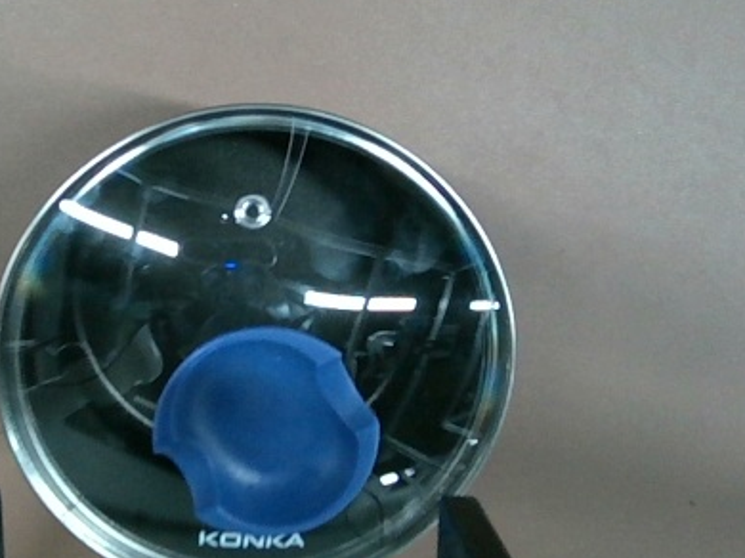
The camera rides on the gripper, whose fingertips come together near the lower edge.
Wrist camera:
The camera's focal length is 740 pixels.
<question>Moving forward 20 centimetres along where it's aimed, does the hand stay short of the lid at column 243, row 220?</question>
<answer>no</answer>
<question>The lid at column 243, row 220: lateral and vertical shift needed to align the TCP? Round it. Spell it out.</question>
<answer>zero centimetres to the right, seven centimetres up</answer>
